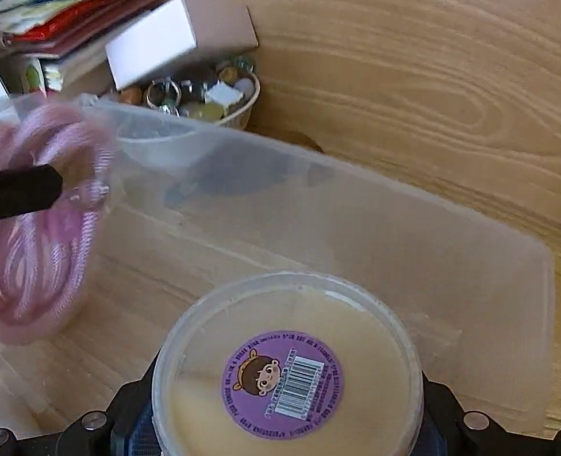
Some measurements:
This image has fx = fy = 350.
What is the direct line distance between the round lidded tub located at (288, 391) and the spot at pixel (252, 196), in cm?
Estimated: 10.6 centimetres.
Given 6 centimetres, is the round lidded tub located at (288, 391) nearer the camera than that? Return a boolean.
false
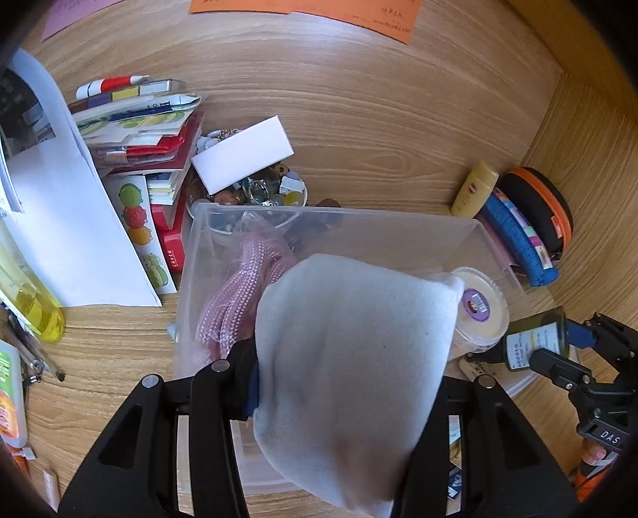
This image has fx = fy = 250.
What is the direct line distance between the spot at pixel (476, 205) and the white cloth pouch located at (350, 358), in cm?
Estimated: 34.6 centimetres.
Given 10 centimetres, is the white cloth pouch located at (350, 358) nearer the camera than that? Return a boolean.
true
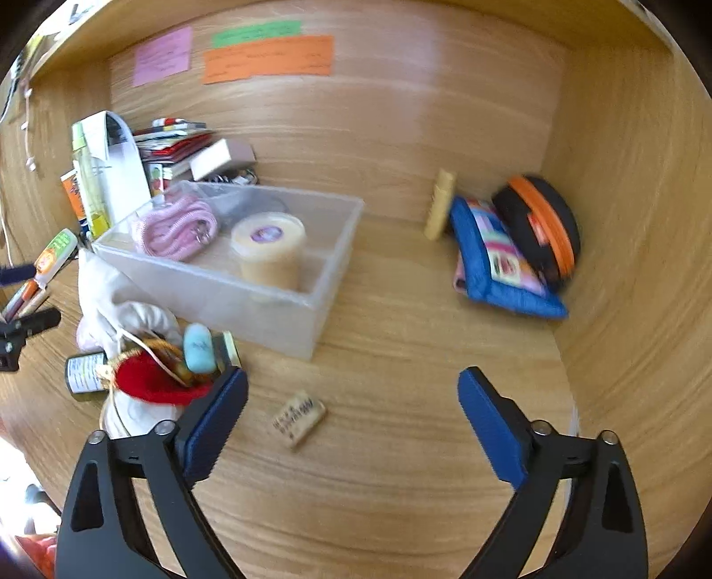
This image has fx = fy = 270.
What is the direct line distance between the black-orange case located at (541, 227) and the mint tube located at (198, 348), in cm?
Estimated: 32.1 centimetres.
Given 10 centimetres, is the cream lidded jar located at (269, 250) nearer the camera than that? Return a boolean.
false
